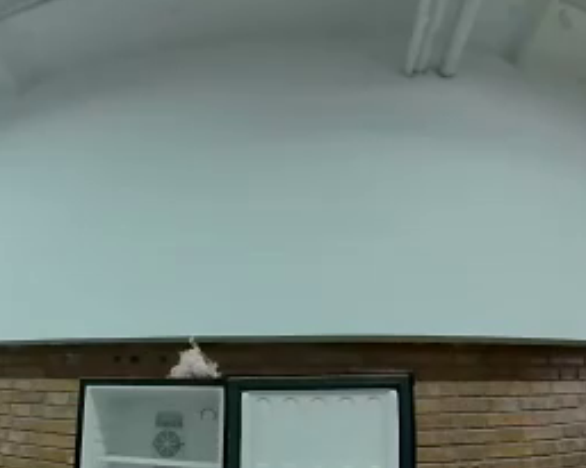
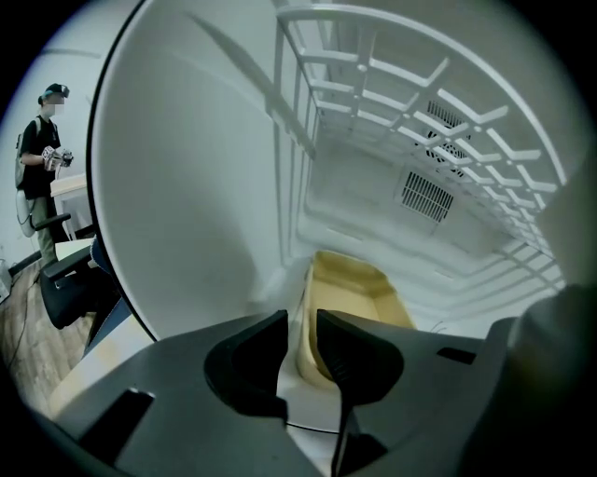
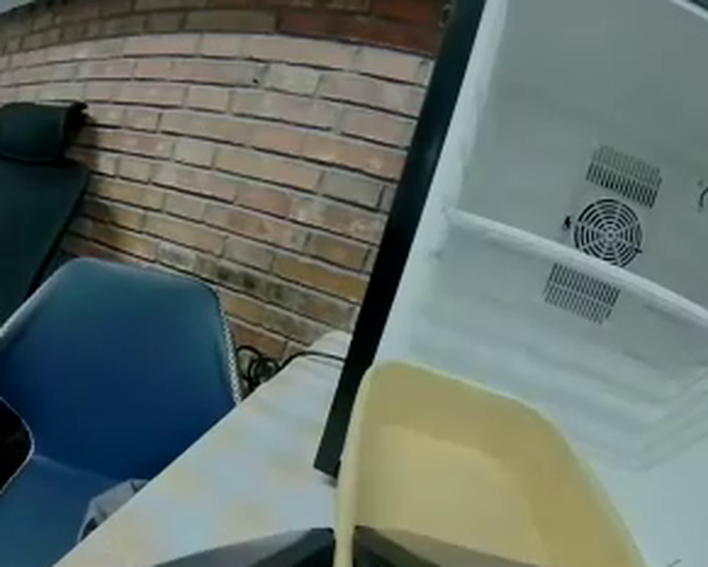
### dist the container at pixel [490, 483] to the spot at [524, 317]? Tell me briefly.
Around 1.0 feet.

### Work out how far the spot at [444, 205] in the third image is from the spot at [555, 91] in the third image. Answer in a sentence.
I get 0.9 feet.

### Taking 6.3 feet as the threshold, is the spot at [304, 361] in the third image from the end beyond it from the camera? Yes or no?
No

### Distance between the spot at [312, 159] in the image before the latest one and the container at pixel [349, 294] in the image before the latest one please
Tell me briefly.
Close to 0.6 feet.

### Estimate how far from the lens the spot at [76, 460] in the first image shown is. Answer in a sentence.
It's roughly 2.1 feet from the lens.

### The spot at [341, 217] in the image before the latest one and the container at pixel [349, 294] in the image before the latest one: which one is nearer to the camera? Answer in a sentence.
It looks like the container at pixel [349, 294] in the image before the latest one is nearer.

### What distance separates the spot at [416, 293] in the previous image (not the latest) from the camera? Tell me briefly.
Close to 0.7 feet.

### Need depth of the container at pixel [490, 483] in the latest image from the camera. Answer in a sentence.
The camera is 0.6 feet from the container at pixel [490, 483] in the latest image.

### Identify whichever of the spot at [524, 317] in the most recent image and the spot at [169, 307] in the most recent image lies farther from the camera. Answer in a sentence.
The spot at [169, 307] in the most recent image is deeper.

